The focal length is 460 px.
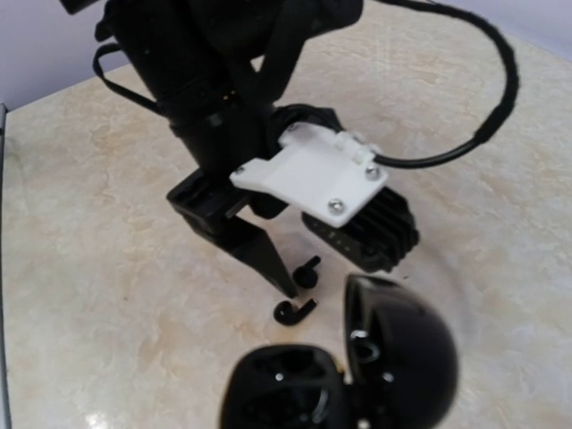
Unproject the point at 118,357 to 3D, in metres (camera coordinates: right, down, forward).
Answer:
(-0.115, 0.101, 0.305)

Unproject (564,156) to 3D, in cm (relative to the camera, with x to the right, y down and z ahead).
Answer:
(27.1, -5.5, 39.3)

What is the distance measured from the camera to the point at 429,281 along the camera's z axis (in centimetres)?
31.7

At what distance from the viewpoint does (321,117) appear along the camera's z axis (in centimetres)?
24.9

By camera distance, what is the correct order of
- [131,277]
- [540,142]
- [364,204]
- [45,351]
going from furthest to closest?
[540,142] → [131,277] → [45,351] → [364,204]

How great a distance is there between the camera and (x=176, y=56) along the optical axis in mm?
209

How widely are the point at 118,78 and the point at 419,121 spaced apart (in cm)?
44.3

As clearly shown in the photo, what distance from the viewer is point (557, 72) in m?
0.508

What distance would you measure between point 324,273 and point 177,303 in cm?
11.3

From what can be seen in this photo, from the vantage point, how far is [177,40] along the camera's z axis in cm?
20.5

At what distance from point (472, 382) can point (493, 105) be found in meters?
0.328

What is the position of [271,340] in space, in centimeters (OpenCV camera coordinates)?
(-0.7, 8.5, 30.1)

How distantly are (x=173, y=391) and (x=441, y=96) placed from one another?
1.348 feet

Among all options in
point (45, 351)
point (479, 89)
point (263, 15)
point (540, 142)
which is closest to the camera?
point (263, 15)

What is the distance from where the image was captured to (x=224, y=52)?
0.650 ft

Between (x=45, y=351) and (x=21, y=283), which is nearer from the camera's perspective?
(x=45, y=351)

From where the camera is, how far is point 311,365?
9.1 centimetres

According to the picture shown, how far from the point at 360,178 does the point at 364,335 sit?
4.88 inches

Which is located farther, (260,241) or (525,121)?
(525,121)

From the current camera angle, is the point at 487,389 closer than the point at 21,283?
Yes

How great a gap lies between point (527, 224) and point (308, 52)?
394 mm

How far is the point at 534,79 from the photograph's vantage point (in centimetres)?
50.1

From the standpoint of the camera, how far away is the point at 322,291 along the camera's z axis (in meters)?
0.325
